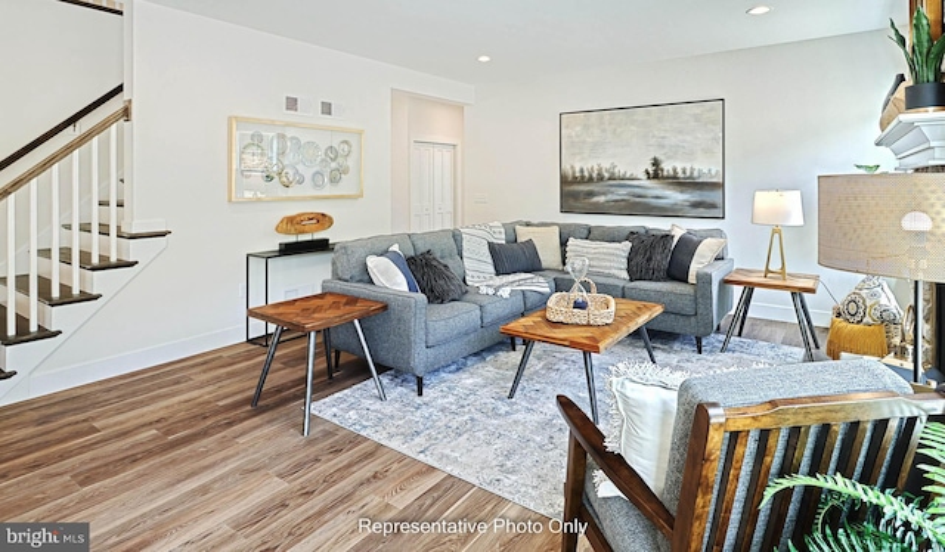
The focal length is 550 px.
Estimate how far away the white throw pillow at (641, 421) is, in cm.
128.3
